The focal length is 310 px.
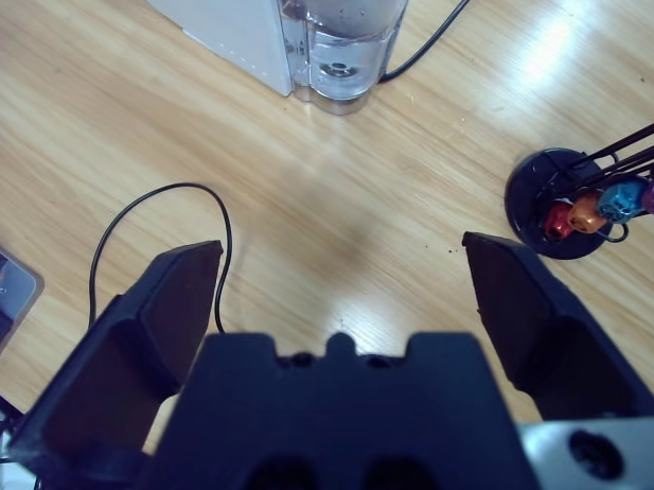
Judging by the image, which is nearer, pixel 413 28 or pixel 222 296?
pixel 222 296

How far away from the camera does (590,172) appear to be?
0.984 ft

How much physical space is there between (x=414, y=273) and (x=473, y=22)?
27.2cm

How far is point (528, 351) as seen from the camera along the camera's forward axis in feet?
0.258

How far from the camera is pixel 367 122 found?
31.6cm

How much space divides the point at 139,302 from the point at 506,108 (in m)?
0.367

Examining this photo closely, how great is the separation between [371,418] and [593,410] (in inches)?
2.19

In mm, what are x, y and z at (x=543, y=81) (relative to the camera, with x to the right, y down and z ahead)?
(226, -171, 324)

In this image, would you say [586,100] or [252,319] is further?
[586,100]

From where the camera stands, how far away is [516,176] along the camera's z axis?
302mm

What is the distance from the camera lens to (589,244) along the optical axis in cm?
29.3

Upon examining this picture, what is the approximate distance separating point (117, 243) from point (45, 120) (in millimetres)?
145

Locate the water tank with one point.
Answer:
(341,32)

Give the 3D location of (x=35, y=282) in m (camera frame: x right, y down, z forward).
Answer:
(-0.260, 0.034, 0.284)

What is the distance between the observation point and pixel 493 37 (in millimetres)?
330

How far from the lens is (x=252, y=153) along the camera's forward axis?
0.311m

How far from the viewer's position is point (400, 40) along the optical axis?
0.327 meters
